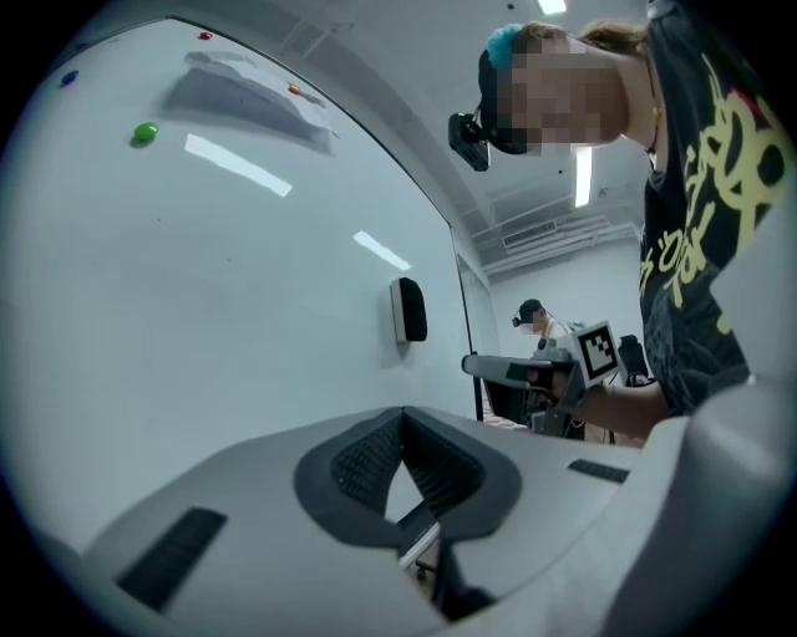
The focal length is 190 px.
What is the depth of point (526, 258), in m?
3.58
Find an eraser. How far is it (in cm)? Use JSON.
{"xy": [409, 310], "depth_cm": 29.7}
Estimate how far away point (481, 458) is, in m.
0.06
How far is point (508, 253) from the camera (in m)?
3.83
